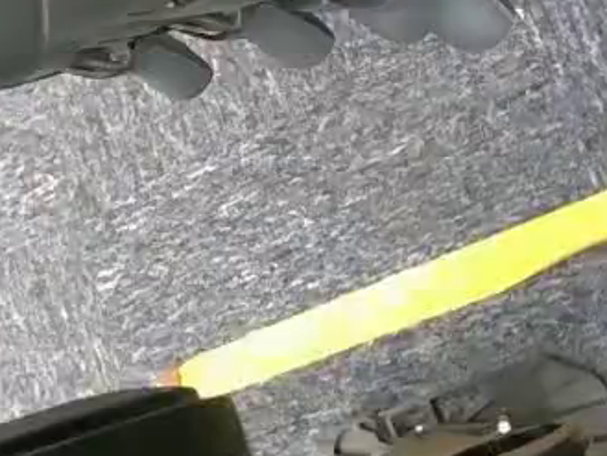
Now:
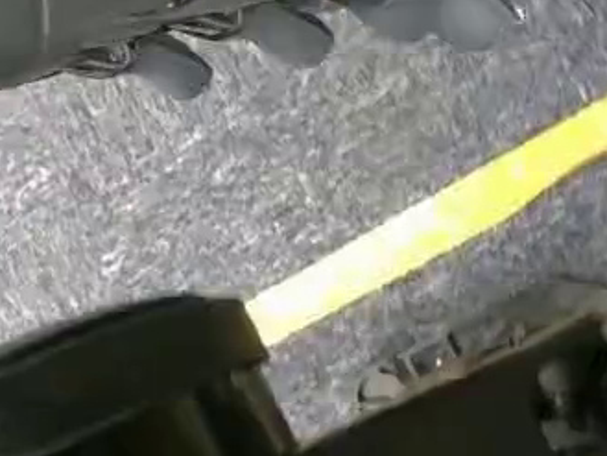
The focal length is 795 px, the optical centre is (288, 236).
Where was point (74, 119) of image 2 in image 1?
[88, 132]
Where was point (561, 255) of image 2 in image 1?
[553, 335]
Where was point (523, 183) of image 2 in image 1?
[523, 259]
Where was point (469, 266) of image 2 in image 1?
[460, 333]
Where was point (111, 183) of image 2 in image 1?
[117, 201]
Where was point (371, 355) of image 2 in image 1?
[353, 408]
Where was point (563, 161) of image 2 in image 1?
[566, 243]
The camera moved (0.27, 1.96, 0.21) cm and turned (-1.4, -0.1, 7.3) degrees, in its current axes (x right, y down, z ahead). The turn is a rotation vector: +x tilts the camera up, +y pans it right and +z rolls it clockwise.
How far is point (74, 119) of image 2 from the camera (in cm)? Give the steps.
In image 1: (88, 132)
Lens distortion: small
With the camera's turn undone = (88, 132) rotated by (1.4, 0.1, -7.3) degrees = (76, 139)
Shift in y = 139 - 119 = 20 px
Pixels from centre = 139 - 236 = -97 px
Depth = (focal length * move down - pixels from centre * move ahead) / shift = (795 * 1.96 - (-97) * 0.21) / 20 = (1558.2 - (-20.37)) / 20 = 1578.57 / 20 = 78.9 cm
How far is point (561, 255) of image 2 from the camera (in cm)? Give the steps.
In image 1: (553, 335)
Lens distortion: small
With the camera's turn undone = (553, 335) rotated by (1.4, 0.1, -7.3) degrees = (563, 281)
Shift in y = 281 - 255 = 26 px
Pixels from centre = 281 - 236 = 45 px
Depth = (focal length * move down - pixels from centre * move ahead) / shift = (795 * 1.96 - 45 * 0.21) / 26 = (1558.2 - 9.45) / 26 = 1548.75 / 26 = 59.6 cm
